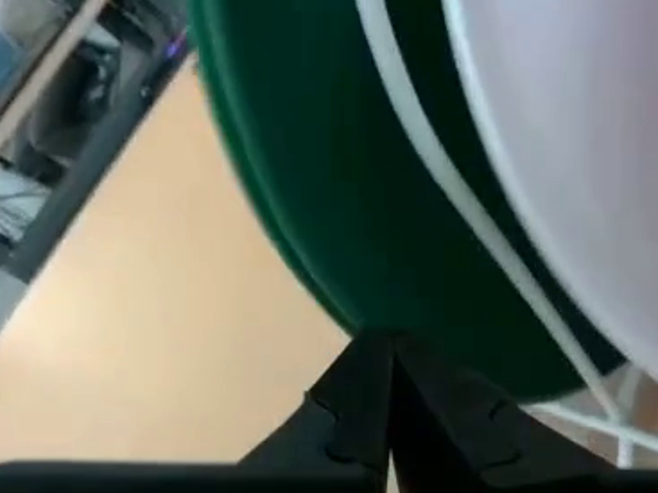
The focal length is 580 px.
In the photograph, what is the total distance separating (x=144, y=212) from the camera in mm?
756

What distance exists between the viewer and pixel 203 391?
0.46 metres

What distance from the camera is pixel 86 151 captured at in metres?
2.20

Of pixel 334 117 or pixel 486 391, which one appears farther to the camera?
pixel 334 117

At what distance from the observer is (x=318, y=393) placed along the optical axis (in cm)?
7.5

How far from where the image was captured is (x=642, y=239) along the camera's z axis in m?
0.12

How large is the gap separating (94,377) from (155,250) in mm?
154

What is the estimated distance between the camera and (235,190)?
60.3 cm

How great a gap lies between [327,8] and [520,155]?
0.178ft

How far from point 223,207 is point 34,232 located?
179.3 centimetres

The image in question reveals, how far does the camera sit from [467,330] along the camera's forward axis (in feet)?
0.51

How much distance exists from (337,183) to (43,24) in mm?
2191

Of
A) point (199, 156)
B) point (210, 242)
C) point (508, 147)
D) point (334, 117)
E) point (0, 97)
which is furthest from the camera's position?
point (0, 97)

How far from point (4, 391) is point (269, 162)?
79.3cm

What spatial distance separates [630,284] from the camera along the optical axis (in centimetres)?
11.9

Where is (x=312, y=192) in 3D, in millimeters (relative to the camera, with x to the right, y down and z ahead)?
(-4, -12, 136)

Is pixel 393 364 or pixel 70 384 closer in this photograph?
pixel 393 364

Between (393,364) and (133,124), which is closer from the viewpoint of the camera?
(393,364)

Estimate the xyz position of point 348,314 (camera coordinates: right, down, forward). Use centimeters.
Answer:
(0.5, 1.7, 14.2)

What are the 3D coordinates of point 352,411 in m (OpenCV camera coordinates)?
(0.003, 0.020, 0.070)

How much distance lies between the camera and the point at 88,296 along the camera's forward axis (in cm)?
73.7

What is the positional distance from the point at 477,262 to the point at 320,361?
0.25 metres

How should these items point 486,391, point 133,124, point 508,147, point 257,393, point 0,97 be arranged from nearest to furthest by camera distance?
point 486,391, point 508,147, point 257,393, point 0,97, point 133,124
